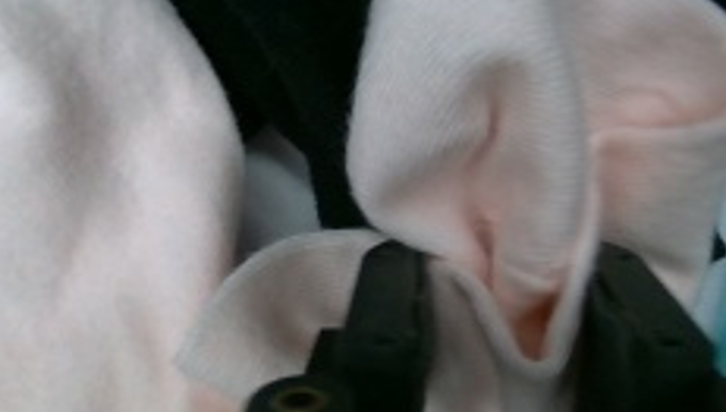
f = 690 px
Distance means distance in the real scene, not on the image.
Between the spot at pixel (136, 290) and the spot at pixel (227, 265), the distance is 16 mm.
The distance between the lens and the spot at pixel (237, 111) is 119 mm.
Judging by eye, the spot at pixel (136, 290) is 111 mm from the camera.
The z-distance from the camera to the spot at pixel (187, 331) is 109 mm.
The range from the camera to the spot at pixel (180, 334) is 109 mm.
